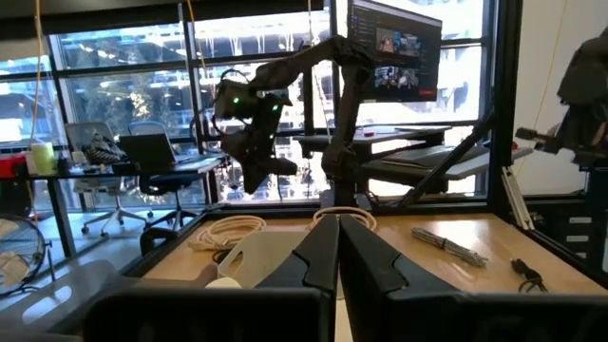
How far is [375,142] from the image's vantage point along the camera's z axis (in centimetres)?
111.2

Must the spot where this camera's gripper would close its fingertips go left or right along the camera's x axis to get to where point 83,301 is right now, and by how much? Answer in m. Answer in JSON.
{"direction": "left", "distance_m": 0.291}

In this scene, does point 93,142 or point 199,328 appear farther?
point 93,142

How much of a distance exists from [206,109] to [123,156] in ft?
3.892

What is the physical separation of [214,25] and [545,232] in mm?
3396

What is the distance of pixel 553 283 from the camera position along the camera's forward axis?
442 mm

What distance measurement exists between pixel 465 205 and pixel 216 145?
10.279 ft

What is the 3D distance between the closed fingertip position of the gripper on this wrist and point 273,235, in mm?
401

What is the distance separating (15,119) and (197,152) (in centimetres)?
202.1

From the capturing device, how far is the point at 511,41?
65.0 centimetres

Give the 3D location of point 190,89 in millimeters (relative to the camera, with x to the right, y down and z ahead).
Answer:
(-1291, -937, 3398)

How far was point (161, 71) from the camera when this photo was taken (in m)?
3.371

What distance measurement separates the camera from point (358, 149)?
108.3 cm

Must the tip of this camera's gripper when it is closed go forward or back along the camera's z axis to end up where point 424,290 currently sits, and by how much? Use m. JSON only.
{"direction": "back", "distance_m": 0.052}

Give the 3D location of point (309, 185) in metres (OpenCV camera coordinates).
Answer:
(0.024, 0.119, 3.194)

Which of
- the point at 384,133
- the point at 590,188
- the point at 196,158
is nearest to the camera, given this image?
the point at 590,188

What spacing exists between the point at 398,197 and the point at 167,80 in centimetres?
329.9

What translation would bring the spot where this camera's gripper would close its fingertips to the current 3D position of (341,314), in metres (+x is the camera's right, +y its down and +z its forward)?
(0.030, 0.143, 0.242)

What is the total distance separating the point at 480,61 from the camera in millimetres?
3168

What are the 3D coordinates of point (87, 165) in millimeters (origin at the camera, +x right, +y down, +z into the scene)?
(-1657, -64, 2304)

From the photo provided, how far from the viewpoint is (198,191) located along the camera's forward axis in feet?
10.900

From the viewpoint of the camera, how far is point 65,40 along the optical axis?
3.338 m

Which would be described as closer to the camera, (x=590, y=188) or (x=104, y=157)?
(x=590, y=188)

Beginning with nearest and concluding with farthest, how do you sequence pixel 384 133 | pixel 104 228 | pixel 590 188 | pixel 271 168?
pixel 271 168
pixel 590 188
pixel 384 133
pixel 104 228

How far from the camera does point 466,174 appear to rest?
0.857 meters

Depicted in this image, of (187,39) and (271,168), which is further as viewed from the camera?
(187,39)

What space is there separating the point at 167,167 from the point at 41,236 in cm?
114.1
